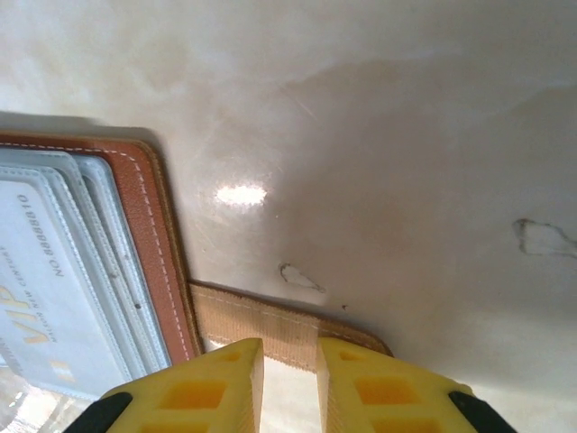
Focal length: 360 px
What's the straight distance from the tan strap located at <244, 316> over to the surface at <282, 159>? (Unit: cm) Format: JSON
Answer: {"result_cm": 4.8}
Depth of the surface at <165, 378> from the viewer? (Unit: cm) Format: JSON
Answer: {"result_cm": 6.9}
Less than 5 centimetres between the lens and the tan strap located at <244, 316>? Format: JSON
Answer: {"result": false}
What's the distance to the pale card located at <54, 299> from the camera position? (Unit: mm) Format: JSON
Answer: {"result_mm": 104}
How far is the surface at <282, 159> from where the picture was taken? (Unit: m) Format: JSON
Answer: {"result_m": 0.074}
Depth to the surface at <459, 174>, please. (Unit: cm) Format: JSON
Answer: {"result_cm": 6.4}
